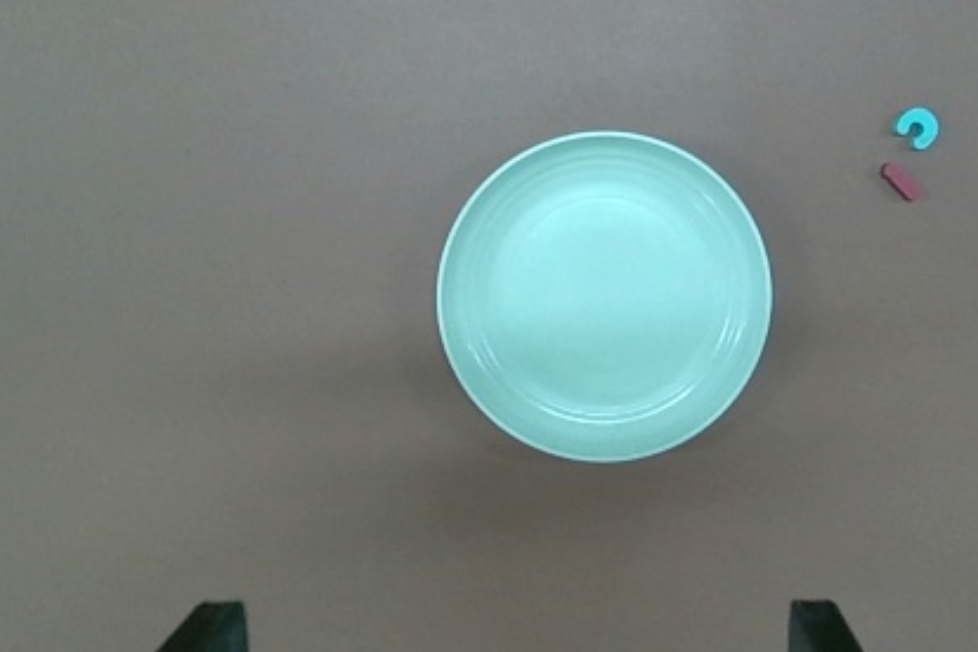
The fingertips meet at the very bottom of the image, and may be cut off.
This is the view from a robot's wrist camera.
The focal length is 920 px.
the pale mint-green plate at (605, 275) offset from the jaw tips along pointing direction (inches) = 15.6
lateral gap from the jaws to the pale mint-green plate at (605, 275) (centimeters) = right 2.6
